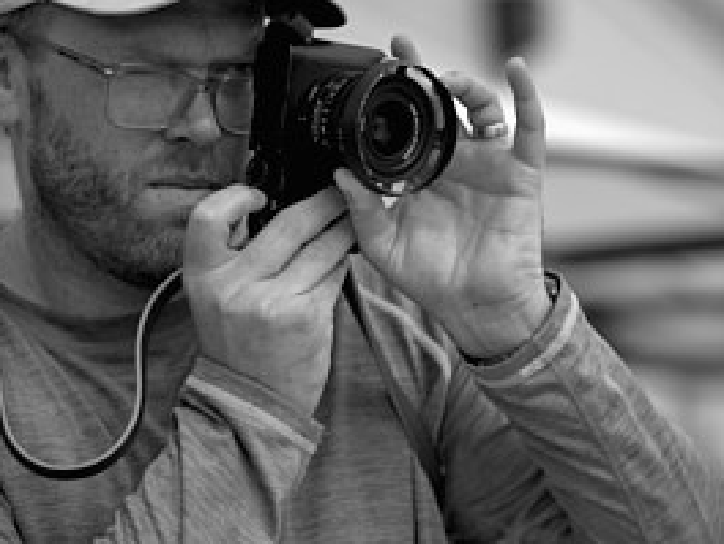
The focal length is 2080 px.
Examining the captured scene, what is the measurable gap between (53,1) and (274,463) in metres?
0.42

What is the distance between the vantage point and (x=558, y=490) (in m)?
1.72

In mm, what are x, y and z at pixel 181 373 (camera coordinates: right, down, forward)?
(-152, 86, 1777)

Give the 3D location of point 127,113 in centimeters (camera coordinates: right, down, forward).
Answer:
(-19, -13, 171)

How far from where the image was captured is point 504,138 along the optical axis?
68.8 inches

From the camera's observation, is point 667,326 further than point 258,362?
Yes

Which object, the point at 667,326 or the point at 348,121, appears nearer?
the point at 348,121

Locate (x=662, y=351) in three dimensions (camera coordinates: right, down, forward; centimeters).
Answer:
(221, 58, 1524)

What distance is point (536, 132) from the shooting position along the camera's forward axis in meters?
1.73

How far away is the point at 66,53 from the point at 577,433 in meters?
0.52

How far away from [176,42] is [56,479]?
37 cm

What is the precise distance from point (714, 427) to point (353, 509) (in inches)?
1026

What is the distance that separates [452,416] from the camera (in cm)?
188

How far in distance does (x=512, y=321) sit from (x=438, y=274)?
0.24ft

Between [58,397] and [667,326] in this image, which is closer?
[58,397]

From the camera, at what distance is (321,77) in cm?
172

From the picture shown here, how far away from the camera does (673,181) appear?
5.83 meters

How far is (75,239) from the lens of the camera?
1.73 meters

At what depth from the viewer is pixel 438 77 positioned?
5.67 feet

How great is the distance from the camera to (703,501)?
67.3 inches

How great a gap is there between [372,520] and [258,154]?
12.6 inches
